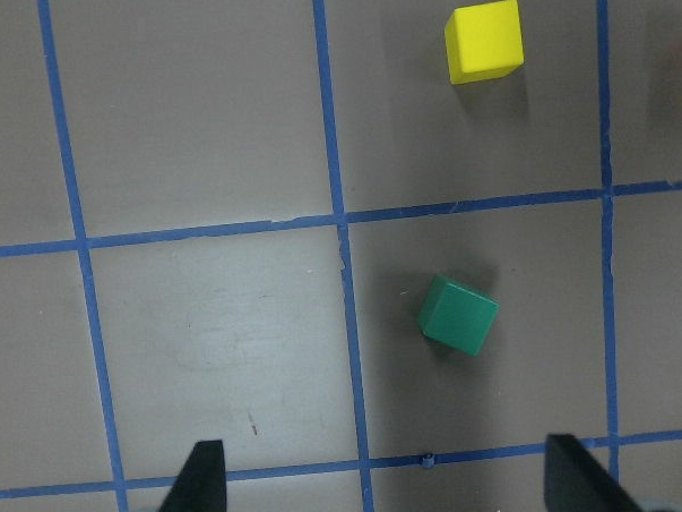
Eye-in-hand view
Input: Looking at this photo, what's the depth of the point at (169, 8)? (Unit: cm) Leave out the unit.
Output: 45.7
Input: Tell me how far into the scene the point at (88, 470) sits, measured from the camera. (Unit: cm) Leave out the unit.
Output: 51.4
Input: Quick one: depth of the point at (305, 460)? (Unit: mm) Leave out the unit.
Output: 511
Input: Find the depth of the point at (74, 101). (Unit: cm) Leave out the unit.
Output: 46.8
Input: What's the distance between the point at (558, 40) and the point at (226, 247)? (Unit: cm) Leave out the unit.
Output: 34.8
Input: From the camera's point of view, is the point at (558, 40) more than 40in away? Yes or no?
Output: no
